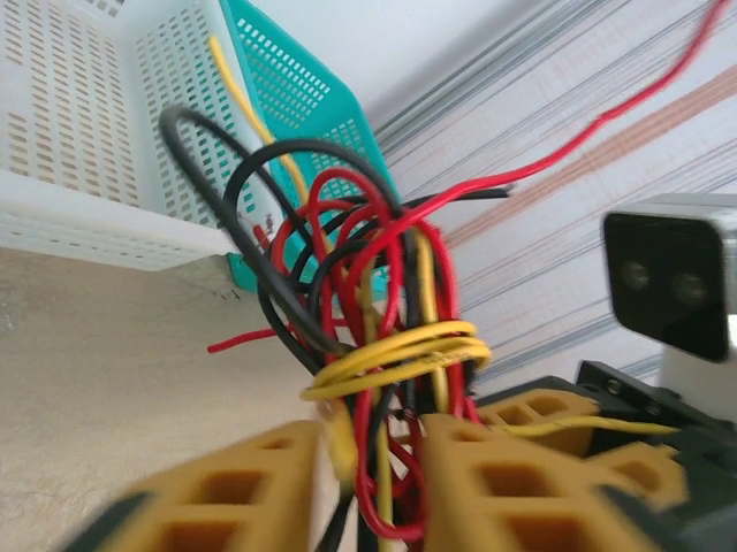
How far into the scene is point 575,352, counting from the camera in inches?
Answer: 26 inches
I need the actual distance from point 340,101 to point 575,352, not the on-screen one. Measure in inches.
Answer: 20 inches
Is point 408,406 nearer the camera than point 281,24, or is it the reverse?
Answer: point 408,406
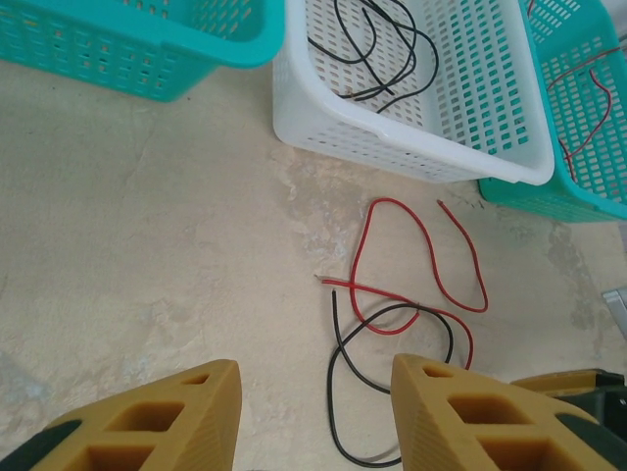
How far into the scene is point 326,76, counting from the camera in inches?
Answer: 14 inches
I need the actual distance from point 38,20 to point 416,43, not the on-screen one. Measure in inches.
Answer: 15 inches
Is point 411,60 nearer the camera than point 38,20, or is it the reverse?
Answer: point 38,20
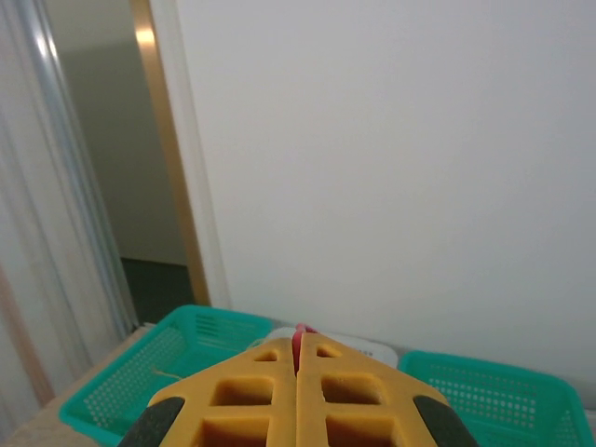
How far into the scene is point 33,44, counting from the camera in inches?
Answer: 30 inches
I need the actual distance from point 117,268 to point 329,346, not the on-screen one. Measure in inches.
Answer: 41 inches
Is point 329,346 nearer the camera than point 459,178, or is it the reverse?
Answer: point 329,346
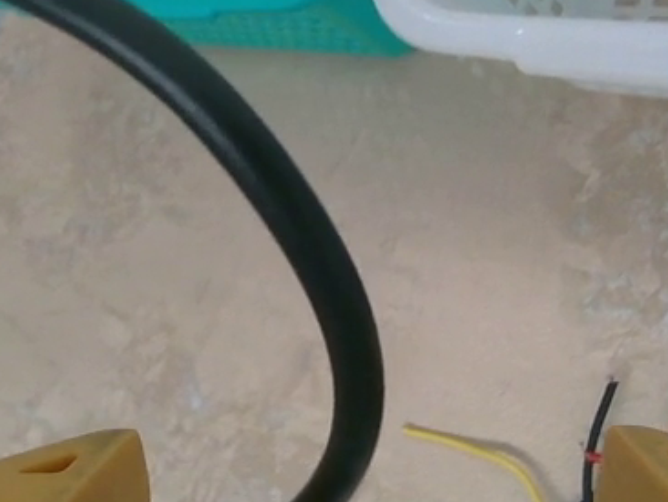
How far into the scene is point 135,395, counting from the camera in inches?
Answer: 15 inches
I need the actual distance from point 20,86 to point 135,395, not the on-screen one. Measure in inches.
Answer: 11 inches
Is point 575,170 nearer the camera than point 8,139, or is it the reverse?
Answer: point 575,170
